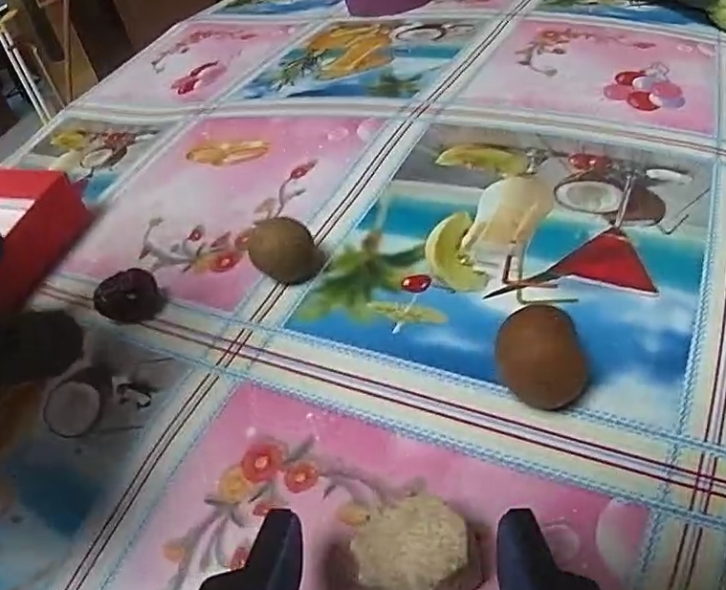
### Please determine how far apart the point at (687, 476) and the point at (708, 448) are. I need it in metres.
I get 0.01 metres.

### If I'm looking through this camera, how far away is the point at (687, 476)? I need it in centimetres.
Around 12 centimetres.

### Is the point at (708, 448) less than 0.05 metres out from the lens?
no

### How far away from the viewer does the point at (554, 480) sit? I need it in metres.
I'd say 0.13 metres.

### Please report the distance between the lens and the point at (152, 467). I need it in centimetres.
The point at (152, 467) sits about 16 centimetres away.

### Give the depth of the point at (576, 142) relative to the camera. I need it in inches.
Estimated at 9 inches.

